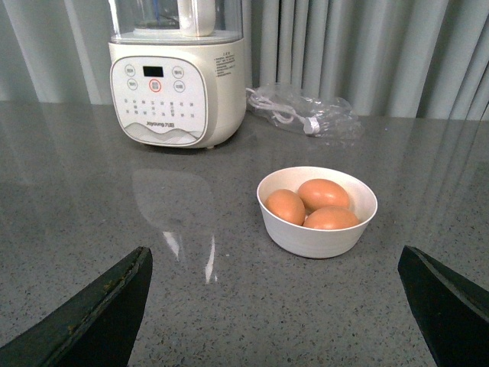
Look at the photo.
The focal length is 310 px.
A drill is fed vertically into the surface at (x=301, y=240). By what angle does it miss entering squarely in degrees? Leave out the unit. 74
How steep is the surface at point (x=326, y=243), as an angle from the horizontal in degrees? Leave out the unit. 73
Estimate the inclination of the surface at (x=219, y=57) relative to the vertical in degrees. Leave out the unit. 4
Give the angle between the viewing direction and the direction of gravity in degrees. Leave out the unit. 60
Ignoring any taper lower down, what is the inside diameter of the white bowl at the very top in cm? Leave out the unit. 10.8
